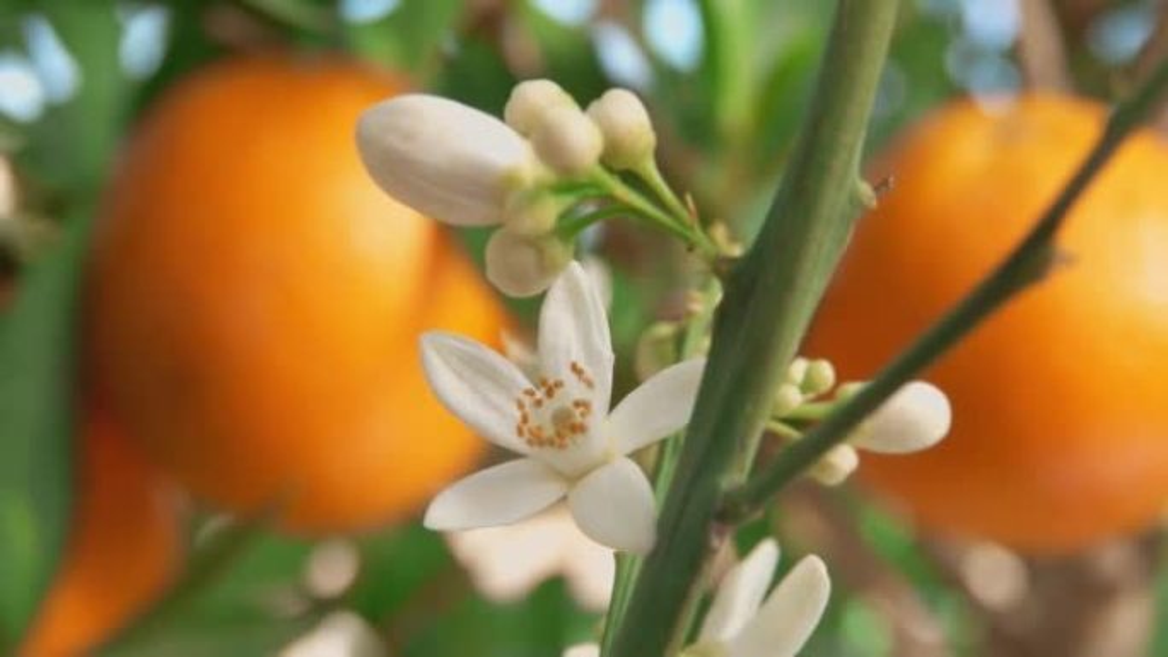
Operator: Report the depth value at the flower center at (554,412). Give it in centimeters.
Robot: 33.3 centimeters.
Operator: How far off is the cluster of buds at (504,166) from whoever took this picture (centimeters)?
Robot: 32.1 centimeters.
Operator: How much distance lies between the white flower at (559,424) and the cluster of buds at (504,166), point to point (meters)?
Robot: 0.030 meters.
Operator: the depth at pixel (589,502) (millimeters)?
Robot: 316 millimeters.
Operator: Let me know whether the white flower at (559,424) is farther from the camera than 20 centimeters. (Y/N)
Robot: Y.
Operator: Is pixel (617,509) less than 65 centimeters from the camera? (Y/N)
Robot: Y.
